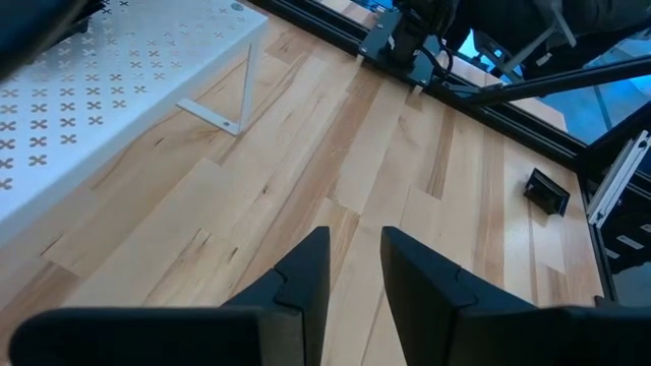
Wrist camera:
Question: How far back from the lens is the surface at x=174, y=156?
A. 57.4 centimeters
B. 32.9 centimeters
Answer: B

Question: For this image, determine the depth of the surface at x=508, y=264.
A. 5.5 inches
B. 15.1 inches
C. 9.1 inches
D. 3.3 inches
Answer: B

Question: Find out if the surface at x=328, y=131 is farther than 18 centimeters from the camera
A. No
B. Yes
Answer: B

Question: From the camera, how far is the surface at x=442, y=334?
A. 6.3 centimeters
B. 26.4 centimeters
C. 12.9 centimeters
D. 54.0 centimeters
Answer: A

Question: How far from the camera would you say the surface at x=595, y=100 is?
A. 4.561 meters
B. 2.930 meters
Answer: B

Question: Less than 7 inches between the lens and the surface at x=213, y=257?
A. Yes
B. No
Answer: B

